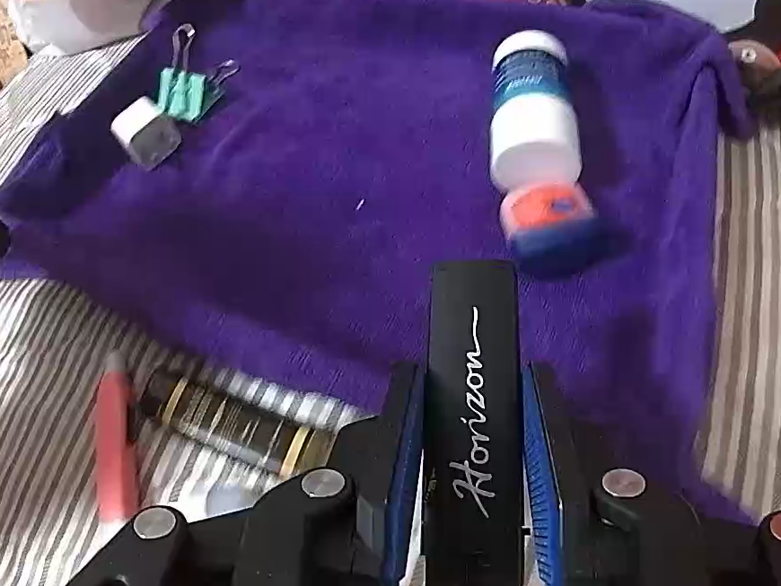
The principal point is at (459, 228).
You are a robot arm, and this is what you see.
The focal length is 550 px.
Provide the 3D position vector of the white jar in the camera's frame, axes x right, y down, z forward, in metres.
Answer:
(0.023, -0.046, 0.211)
